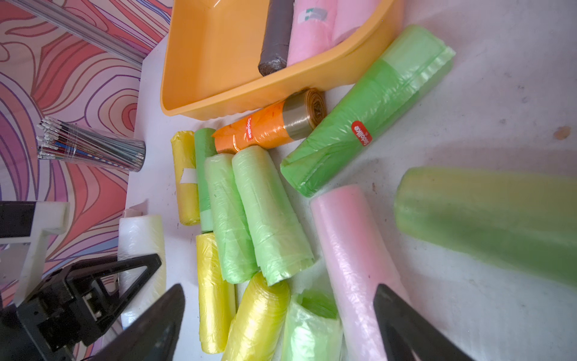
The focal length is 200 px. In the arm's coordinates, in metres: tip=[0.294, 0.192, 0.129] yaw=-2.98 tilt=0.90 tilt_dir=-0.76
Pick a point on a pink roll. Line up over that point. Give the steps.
Pink roll: pixel (349, 250)
Where the gripper would land: (340, 270)
Offset right in the picture ≈ 0.008 m
Offset up in the picture ≈ 0.015 m
Picture right, in the arm's axes = (cos(yaw), sin(yaw)) = (cos(-2.98), sin(-2.98)) = (-0.987, -0.161)
Picture up, in the arm's axes = (-sin(yaw), cos(yaw)) = (0.161, -0.987)
Move = offset right × picture right + offset up × picture up = 0.008 × (-0.987, -0.161) + 0.015 × (0.161, -0.987) = (-0.005, -0.016) m
Goal = tip + move = (0.294, 0.192) + (-0.005, -0.016) = (0.289, 0.176) m
Length of the move = √((-0.005)² + (-0.016)²) = 0.017 m
Lined up before moving (within 0.02 m)? 0.017 < 0.02, so yes
